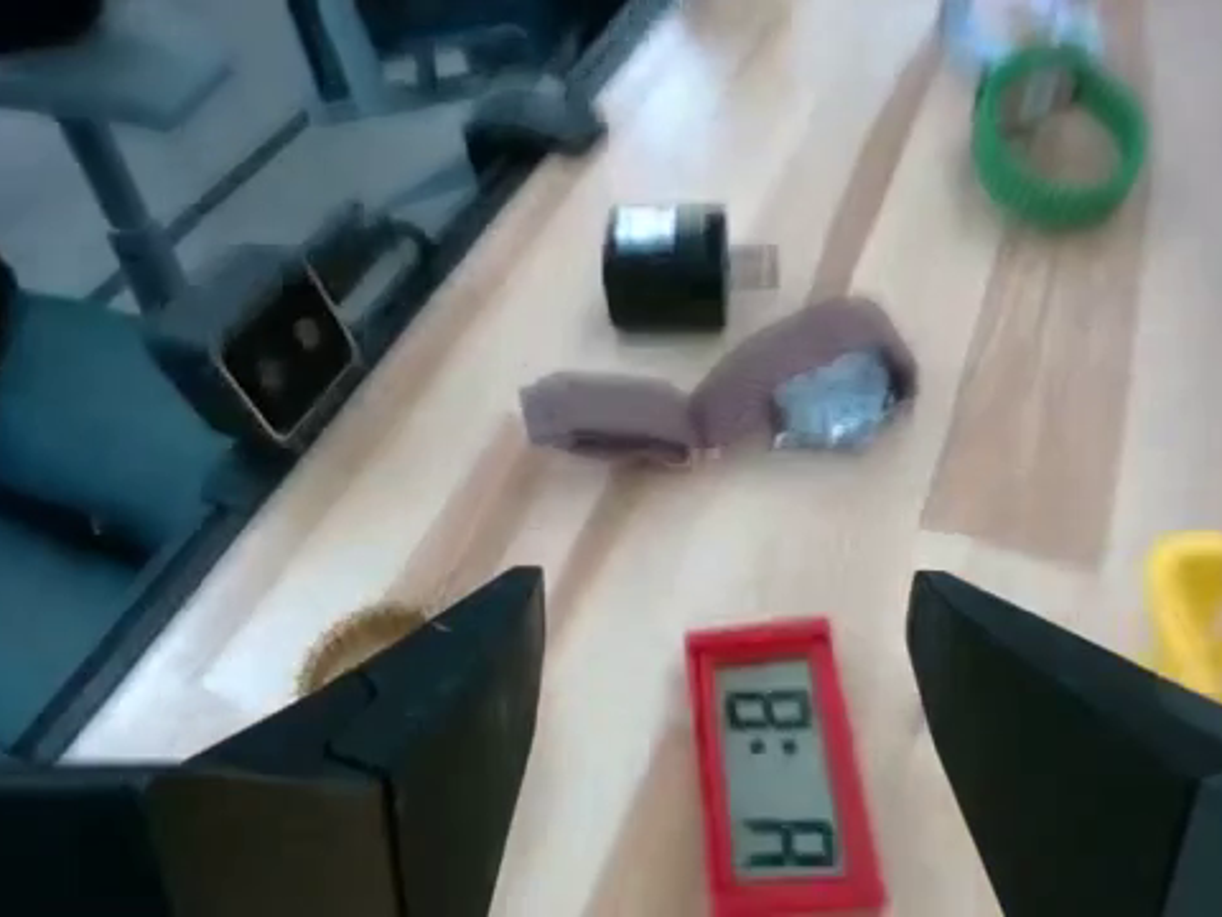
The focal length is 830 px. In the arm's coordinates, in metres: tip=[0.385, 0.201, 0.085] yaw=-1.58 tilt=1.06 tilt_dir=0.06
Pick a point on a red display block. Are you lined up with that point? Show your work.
Red display block: pixel (765, 760)
Going straight down, the gripper lands at: (747, 804)
Offset right in the image ≈ 0.004 m
Offset up in the image ≈ 0.009 m
Image right, in the arm's axes = (cos(yaw), sin(yaw)) = (cos(-1.58), sin(-1.58)) = (-0.009, -1.000)
Image up, in the arm's axes = (-sin(yaw), cos(yaw)) = (1.000, -0.009)
Move = offset right × image right + offset up × image up = 0.004 × (-0.009, -1.000) + 0.009 × (1.000, -0.009) = (0.009, -0.004) m
Goal = tip + move = (0.385, 0.201) + (0.009, -0.004) = (0.394, 0.197) m
Distance to move = √(0.009² + (-0.004)²) = 0.010 m
Lined up (within 0.02 m)? 0.010 < 0.02, so yes
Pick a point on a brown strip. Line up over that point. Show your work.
Brown strip: pixel (711, 403)
Going straight down, the gripper lands at: (747, 804)
Offset right in the image ≈ -0.002 m
Offset up in the image ≈ 0.111 m
Image right, in the arm's axes = (cos(yaw), sin(yaw)) = (cos(-1.58), sin(-1.58)) = (-0.009, -1.000)
Image up, in the arm's axes = (-sin(yaw), cos(yaw)) = (1.000, -0.009)
Move = offset right × image right + offset up × image up = -0.002 × (-0.009, -1.000) + 0.111 × (1.000, -0.009) = (0.111, 0.001) m
Goal = tip + move = (0.385, 0.201) + (0.111, 0.001) = (0.496, 0.202) m
Distance to move = √(0.111² + 0.001²) = 0.111 m
Lined up before the move (within 0.02 m)? 0.111 ≥ 0.02, so no
